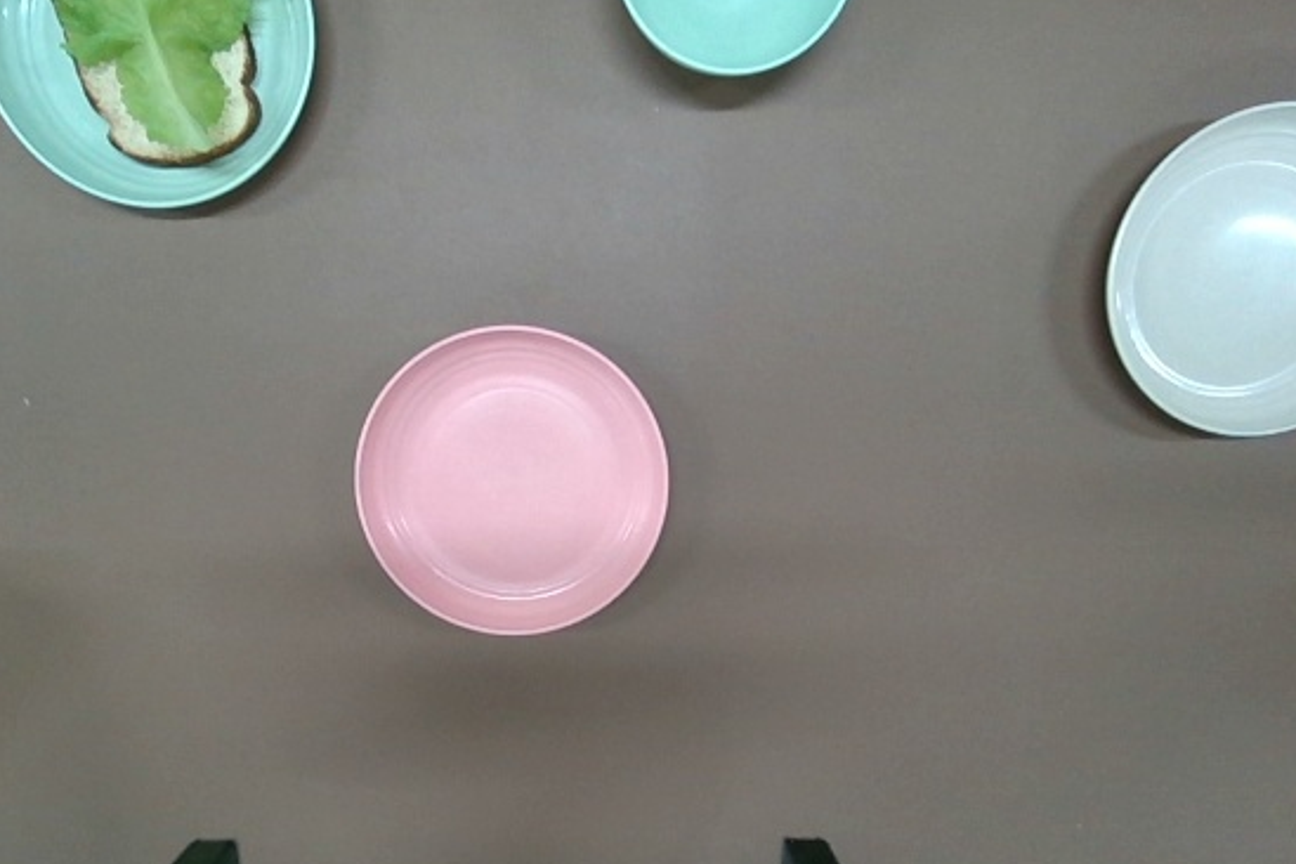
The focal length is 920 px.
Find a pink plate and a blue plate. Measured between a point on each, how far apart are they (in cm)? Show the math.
Pink plate: at (508, 466), depth ≈ 59.6 cm
Blue plate: at (730, 5), depth ≈ 52.8 cm
Difference in the image plane ≈ 29.6 cm
Depth difference = 59.6 − 52.8 = 6.8 cm
Total distance = √(difference in the image plane² + depth difference²) = √(29.6² + 6.8²) = 30.4 cm
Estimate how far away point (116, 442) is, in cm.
59.6
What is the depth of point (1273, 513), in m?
0.601
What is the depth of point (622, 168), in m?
0.561
